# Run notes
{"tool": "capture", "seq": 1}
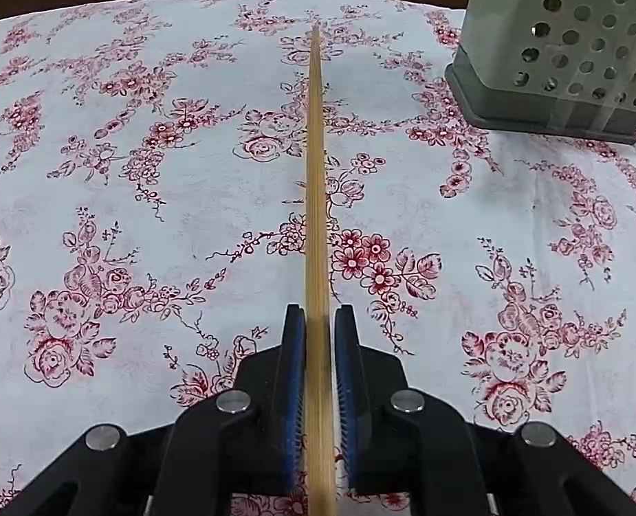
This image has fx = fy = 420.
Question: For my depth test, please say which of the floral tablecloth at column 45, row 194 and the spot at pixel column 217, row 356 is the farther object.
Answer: floral tablecloth at column 45, row 194

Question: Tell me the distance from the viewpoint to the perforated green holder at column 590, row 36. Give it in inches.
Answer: 5.8

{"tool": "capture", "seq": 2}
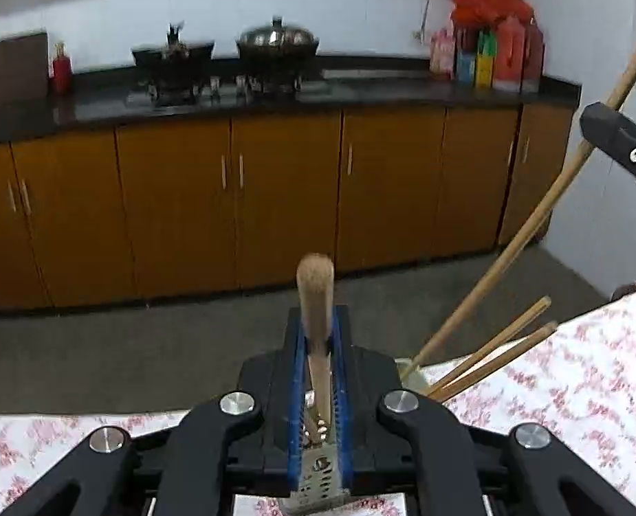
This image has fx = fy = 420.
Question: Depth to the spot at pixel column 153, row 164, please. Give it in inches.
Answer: 49.2

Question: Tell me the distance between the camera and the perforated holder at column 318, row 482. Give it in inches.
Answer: 12.6

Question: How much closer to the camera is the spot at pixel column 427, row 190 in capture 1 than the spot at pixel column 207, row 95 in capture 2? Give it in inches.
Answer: 44.6

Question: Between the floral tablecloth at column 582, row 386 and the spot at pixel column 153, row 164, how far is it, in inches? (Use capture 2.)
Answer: 49.7

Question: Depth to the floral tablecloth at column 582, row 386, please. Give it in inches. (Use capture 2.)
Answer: 18.9

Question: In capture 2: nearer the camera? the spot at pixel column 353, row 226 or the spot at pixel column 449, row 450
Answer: spot at pixel column 449, row 450

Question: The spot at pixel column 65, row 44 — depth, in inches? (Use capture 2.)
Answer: 54.4

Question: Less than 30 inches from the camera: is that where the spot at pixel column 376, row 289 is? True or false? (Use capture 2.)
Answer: False

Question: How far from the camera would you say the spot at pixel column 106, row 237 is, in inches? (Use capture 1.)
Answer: 5.6

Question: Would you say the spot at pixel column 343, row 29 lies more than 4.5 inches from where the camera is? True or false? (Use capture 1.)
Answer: True

